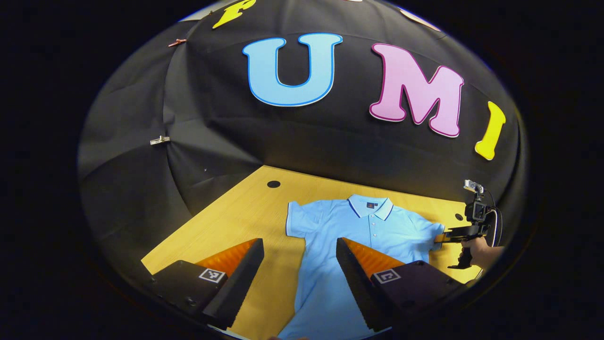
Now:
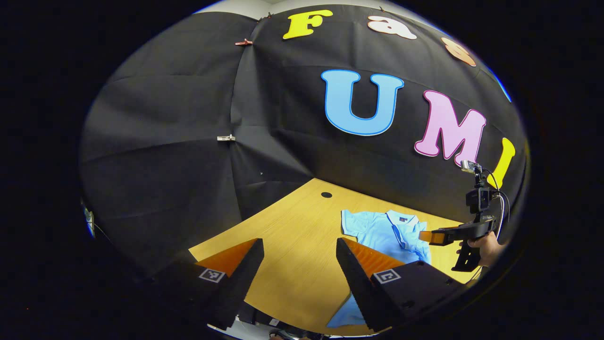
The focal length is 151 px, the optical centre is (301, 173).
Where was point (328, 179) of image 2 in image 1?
[278, 164]
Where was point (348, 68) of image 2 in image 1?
[273, 36]
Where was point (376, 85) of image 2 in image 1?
[306, 46]
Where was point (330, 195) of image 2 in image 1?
[278, 184]
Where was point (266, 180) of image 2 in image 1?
[212, 176]
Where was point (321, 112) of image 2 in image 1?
[246, 89]
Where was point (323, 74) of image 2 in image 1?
[245, 49]
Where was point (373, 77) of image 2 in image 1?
[302, 38]
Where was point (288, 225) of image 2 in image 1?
[222, 228]
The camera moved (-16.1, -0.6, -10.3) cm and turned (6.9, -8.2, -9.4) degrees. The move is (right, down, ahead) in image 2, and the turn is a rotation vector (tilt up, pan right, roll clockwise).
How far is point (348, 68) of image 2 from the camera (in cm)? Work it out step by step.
In image 1: (273, 36)
Lens distortion: too large to triangulate
Depth ≈ 46.1 cm
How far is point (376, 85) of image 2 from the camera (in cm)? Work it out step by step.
In image 1: (306, 46)
Lens distortion: too large to triangulate
Depth ≈ 44.5 cm
